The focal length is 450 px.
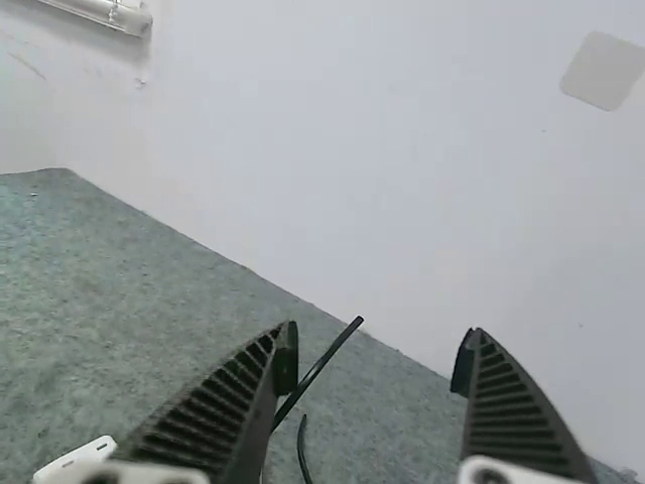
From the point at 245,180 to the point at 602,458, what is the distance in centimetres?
53.5

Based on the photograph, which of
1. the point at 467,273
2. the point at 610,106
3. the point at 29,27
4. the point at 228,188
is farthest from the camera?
the point at 29,27

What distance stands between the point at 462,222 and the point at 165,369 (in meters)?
0.339

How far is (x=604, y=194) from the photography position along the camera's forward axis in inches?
17.36

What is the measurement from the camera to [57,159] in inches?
30.15

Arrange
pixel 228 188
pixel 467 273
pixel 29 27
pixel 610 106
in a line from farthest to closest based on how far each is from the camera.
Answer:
pixel 29 27 > pixel 228 188 > pixel 467 273 > pixel 610 106

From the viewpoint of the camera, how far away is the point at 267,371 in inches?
4.23

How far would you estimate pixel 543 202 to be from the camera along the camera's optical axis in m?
0.466

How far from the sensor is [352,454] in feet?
1.292

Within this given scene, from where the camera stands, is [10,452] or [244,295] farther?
[244,295]

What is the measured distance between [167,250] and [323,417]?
1.078ft

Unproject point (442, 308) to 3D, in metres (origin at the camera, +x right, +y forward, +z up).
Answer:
(0.131, 0.536, -0.077)

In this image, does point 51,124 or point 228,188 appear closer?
point 228,188

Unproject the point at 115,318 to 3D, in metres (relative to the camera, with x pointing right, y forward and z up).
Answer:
(-0.217, 0.458, -0.075)

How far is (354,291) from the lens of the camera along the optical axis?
583 millimetres

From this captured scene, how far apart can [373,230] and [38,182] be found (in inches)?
20.23

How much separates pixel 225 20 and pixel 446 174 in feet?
1.115

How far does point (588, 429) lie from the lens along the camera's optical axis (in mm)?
495

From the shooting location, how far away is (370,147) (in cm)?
53.1

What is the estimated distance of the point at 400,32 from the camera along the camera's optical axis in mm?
489

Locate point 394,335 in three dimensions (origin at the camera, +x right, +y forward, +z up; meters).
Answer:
(0.079, 0.571, -0.116)

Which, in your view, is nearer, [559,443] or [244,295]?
[559,443]

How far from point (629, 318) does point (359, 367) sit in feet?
0.919
